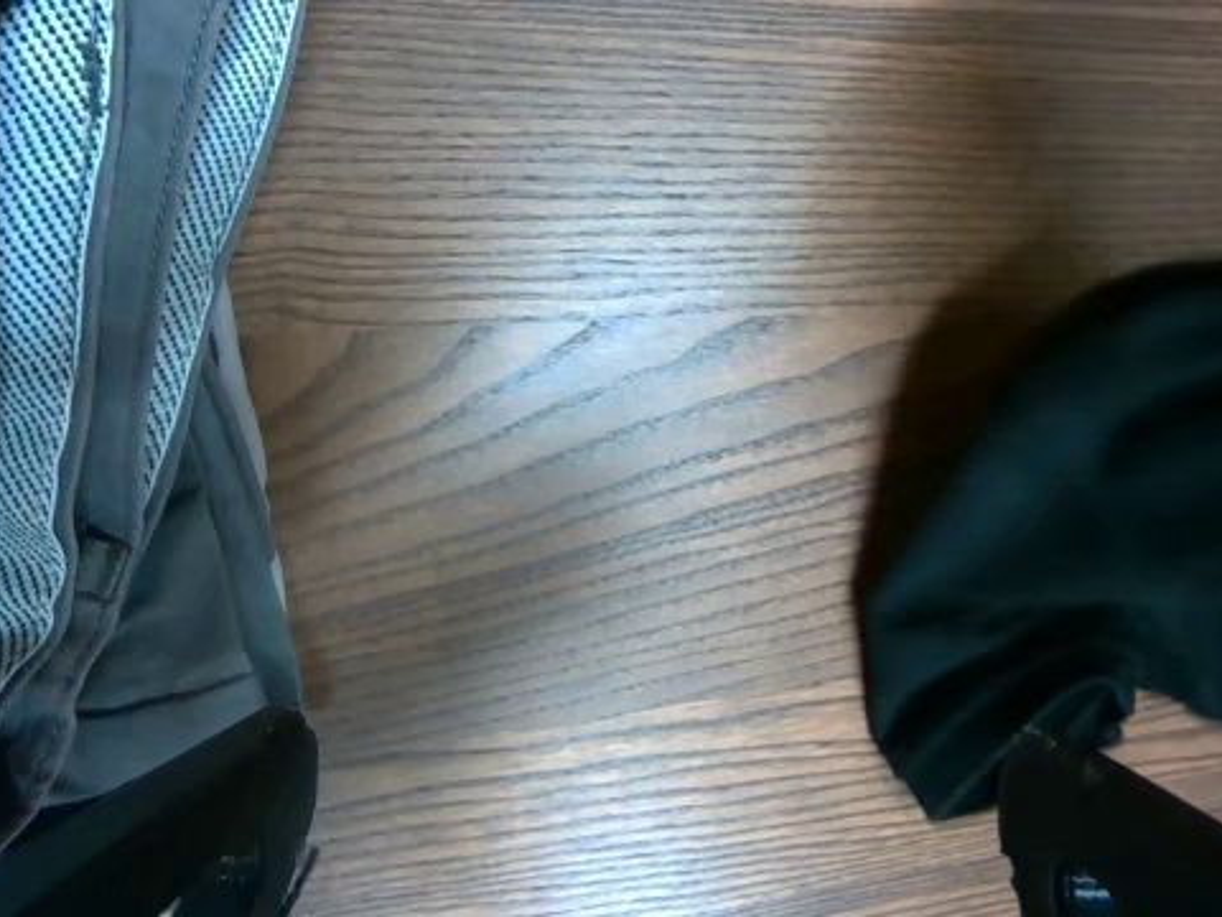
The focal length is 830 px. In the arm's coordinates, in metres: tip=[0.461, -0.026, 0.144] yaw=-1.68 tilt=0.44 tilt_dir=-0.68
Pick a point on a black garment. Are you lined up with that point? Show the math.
Black garment: pixel (1197, 538)
Spot straight below the gripper: (534, 530)
Error right in the image ≈ 0.224 m
Error up in the image ≈ -0.009 m
Image right, in the arm's axes = (cos(yaw), sin(yaw)) = (cos(-1.68), sin(-1.68)) = (-0.109, -0.994)
Image up, in the arm's axes = (-sin(yaw), cos(yaw)) = (0.994, -0.109)
Move = error right × image right + error up × image up = 0.224 × (-0.109, -0.994) + (-0.009) × (0.994, -0.109) = (-0.033, -0.222) m
Goal = tip + move = (0.461, -0.026) + (-0.033, -0.222) = (0.428, -0.248) m
Length of the move = √((-0.033)² + (-0.222)²) = 0.224 m
Lined up (within 0.02 m)? 0.224 ≥ 0.02, so no
